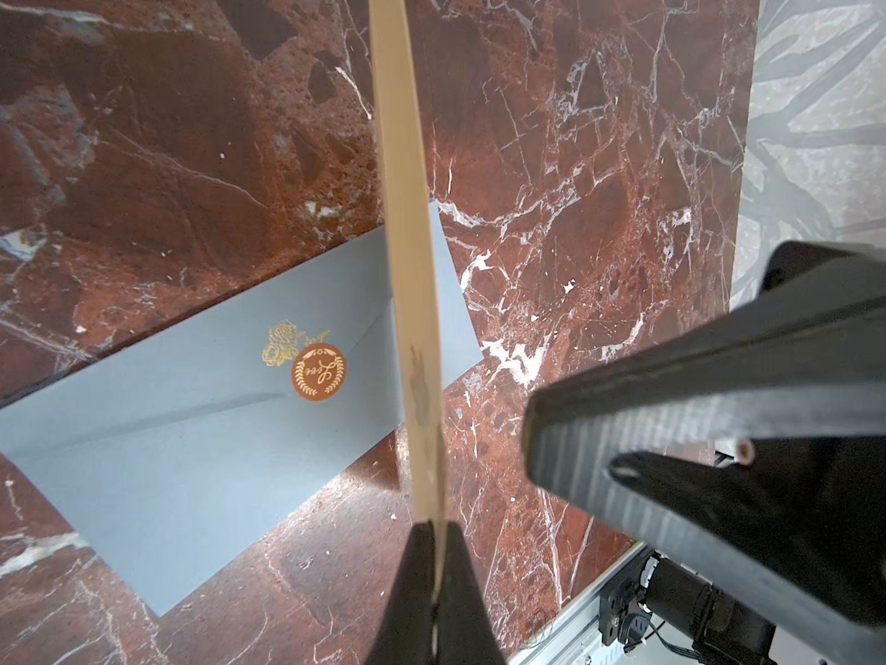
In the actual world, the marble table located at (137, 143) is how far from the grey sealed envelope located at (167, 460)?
12.7 centimeters
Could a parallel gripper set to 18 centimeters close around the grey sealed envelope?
yes
